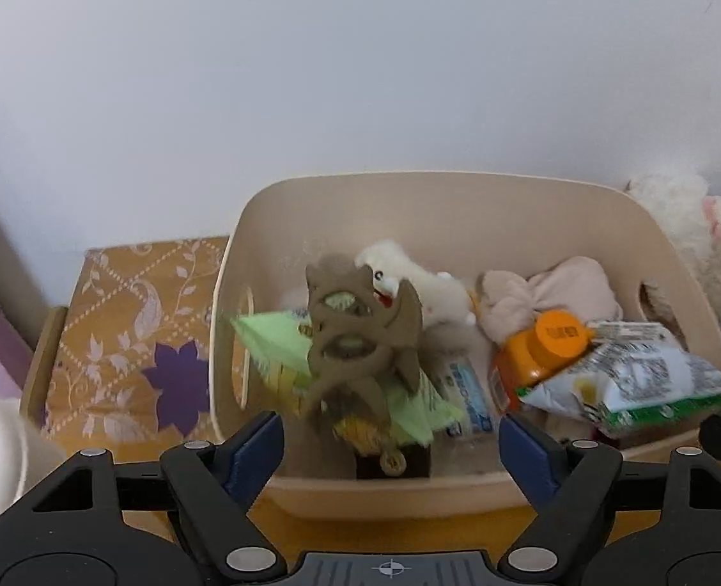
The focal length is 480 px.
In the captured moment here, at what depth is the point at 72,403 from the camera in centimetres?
31.0

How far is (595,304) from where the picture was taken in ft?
1.06

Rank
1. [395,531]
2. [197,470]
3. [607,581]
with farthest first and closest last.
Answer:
1. [395,531]
2. [197,470]
3. [607,581]

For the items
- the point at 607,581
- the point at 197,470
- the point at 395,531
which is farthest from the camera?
the point at 395,531

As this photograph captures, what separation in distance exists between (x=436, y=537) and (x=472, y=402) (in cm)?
9.3

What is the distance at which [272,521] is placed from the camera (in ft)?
0.90

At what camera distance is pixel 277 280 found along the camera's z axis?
334 mm

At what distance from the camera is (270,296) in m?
0.33

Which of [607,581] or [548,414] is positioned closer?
[607,581]

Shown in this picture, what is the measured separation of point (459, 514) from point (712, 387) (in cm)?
17.3

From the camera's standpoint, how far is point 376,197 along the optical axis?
288mm

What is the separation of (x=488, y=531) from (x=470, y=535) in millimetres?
13

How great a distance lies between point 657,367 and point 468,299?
0.472ft

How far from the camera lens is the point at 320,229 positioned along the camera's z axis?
1.014ft

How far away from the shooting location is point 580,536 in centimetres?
6.2

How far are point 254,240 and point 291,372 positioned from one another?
0.11 meters

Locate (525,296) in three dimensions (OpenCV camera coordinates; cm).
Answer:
(11.9, 0.2, 32.9)

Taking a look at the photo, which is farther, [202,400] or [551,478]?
[202,400]

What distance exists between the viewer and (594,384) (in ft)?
0.76

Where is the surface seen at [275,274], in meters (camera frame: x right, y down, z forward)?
(-0.060, -0.013, 0.331)

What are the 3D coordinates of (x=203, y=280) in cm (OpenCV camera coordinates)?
(-13.8, -1.2, 40.3)

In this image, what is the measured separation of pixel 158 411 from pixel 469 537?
0.770 feet

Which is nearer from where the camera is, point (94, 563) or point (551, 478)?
point (94, 563)
